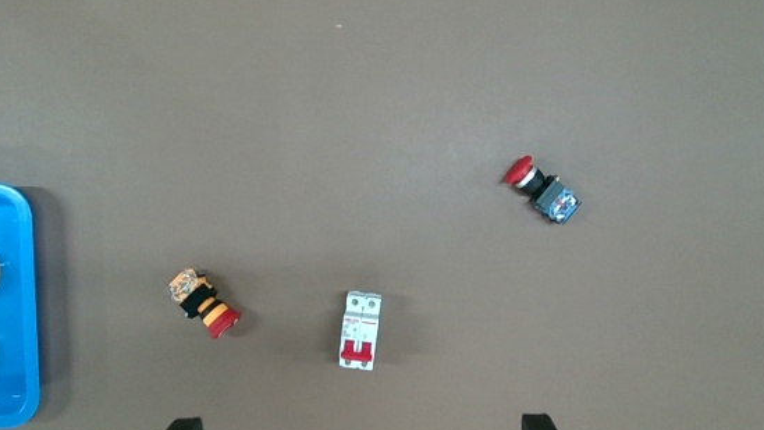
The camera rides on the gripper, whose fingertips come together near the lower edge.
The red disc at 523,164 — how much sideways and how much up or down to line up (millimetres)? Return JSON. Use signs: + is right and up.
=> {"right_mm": 147, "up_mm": 80}
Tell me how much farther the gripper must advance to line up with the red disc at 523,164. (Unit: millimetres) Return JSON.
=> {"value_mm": 414}
